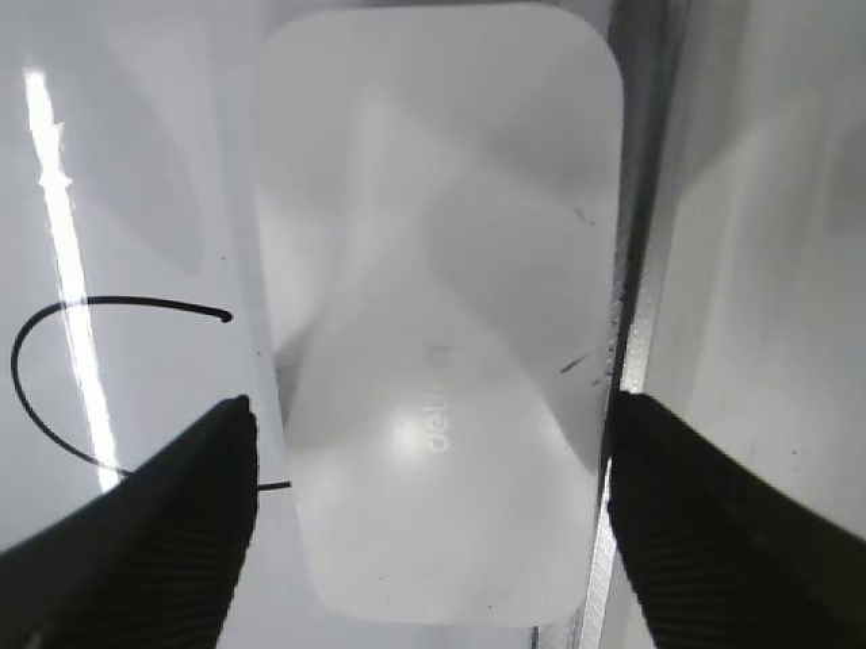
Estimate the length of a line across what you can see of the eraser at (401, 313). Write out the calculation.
Physical size ~ 6.0 cm
Opposite edges: (269, 311), (612, 317)
Apparent size = sqrt((612 - 269)**2 + (317 - 311)**2) = 343 px
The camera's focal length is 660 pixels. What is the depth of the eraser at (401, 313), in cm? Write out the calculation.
Depth = focal length * physical size / apparent size = 660 * 6.0 / 343 = 11.5 cm
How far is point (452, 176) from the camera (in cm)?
10.6
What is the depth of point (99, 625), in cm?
6.8
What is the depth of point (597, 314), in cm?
11.2
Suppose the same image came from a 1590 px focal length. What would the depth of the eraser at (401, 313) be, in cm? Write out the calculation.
Depth = focal length * physical size / apparent size = 1590 * 6.0 / 343 = 27.8 cm
